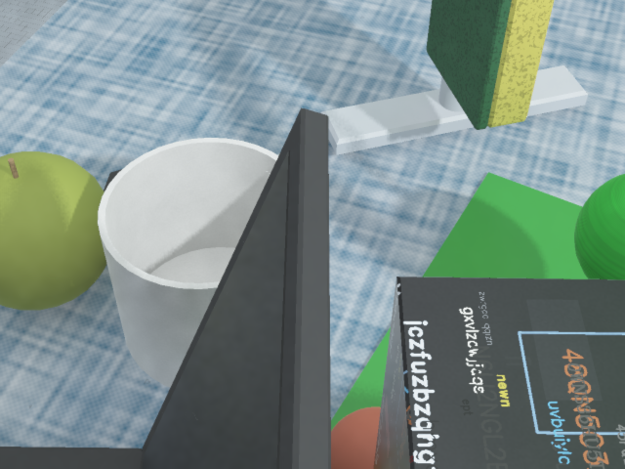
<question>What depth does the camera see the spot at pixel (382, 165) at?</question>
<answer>0.517 meters</answer>
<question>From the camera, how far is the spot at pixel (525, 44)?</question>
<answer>0.420 meters</answer>
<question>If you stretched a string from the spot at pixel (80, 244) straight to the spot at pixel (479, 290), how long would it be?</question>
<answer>0.242 meters</answer>
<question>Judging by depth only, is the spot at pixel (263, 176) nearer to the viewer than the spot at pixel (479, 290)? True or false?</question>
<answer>false</answer>
